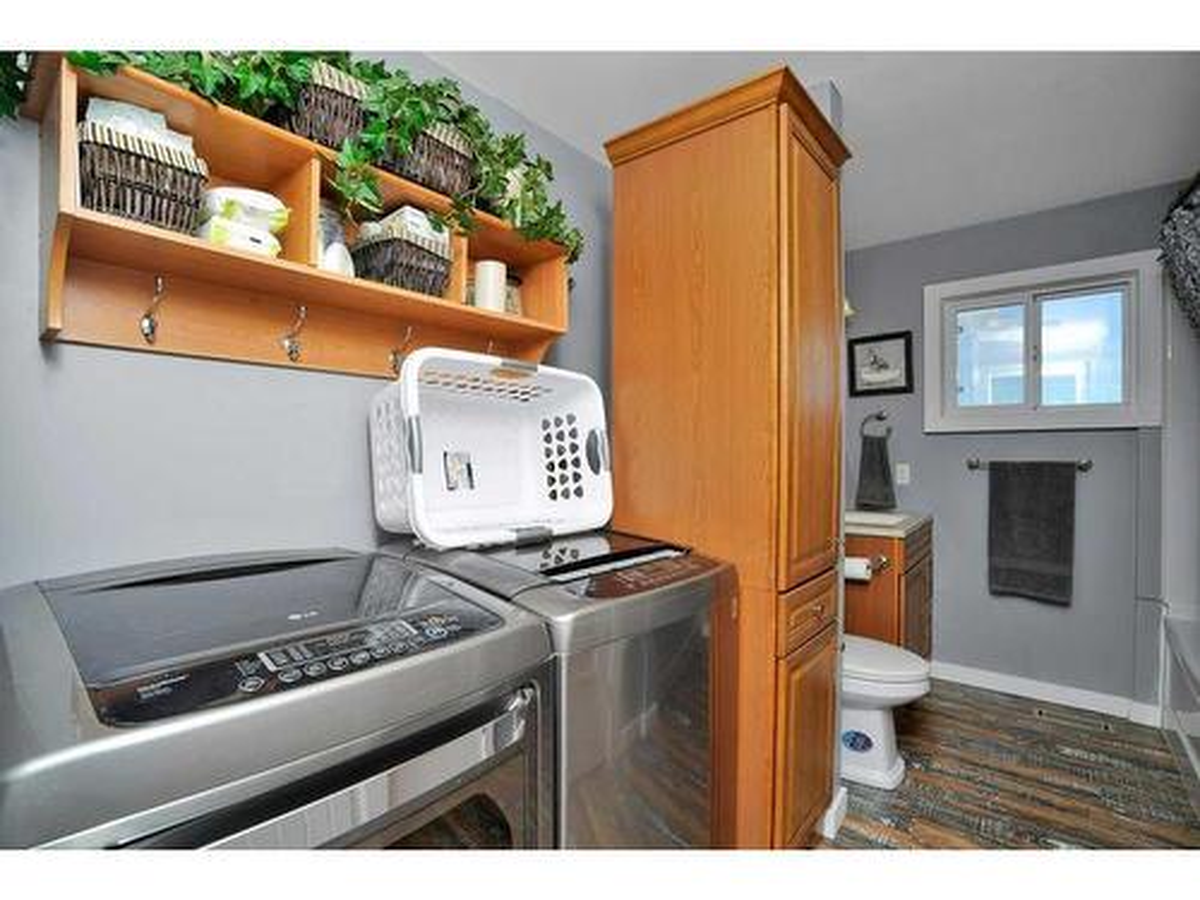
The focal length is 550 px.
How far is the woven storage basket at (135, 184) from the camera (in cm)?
87.5
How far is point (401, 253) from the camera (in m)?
1.23
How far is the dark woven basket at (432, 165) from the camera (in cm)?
125.0
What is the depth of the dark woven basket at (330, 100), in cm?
107.7
